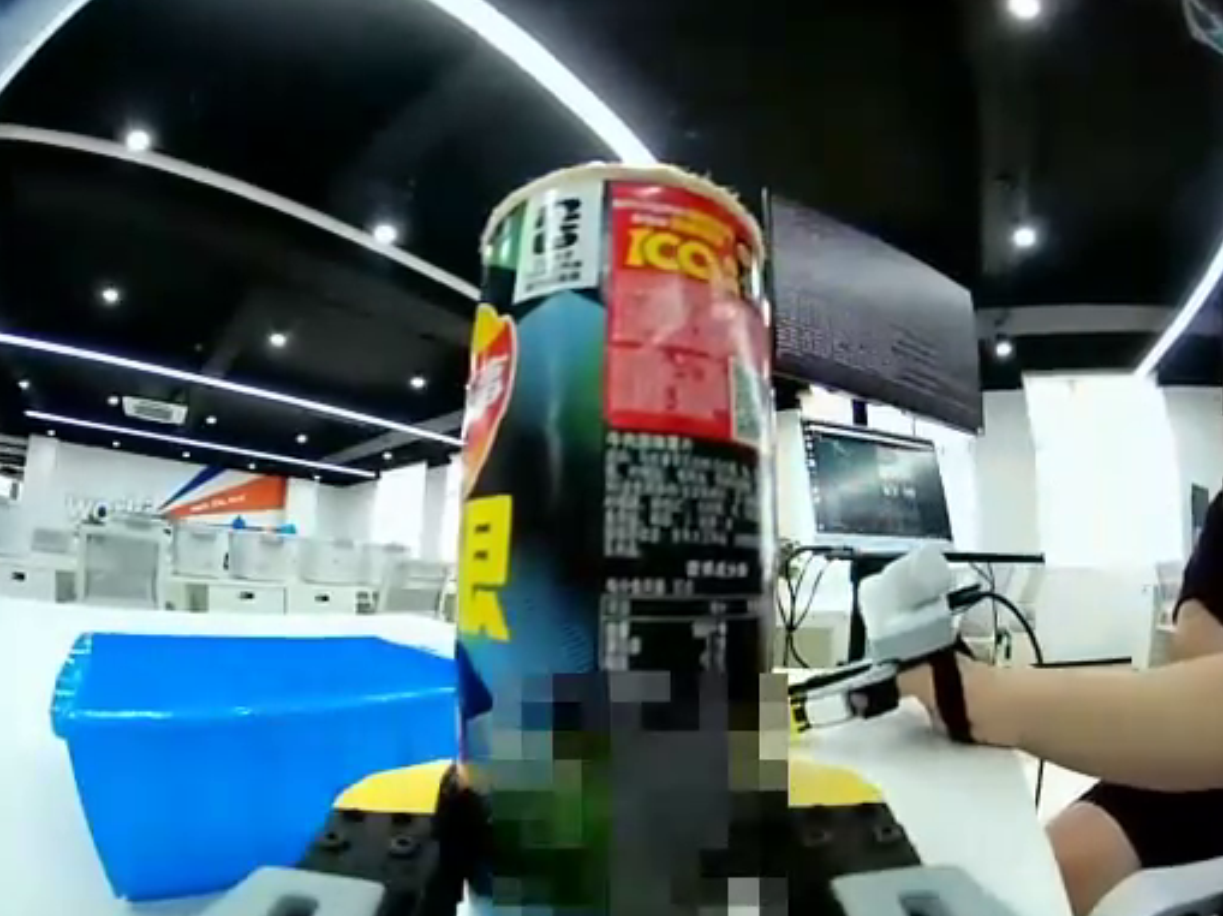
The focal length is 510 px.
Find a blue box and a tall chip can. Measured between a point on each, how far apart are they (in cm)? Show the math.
Blue box: at (217, 748), depth ≈ 11.3 cm
Tall chip can: at (618, 460), depth ≈ 7.4 cm
Gap in the image plane ≈ 15.2 cm
Depth gap = 11.3 - 7.4 = 3.9 cm
Straight-line distance = √(gap in the image plane² + depth gap²) = √(15.2² + 3.9²) = 15.7 cm
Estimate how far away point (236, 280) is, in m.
2.635
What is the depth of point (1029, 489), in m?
3.255
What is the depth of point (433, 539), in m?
5.749
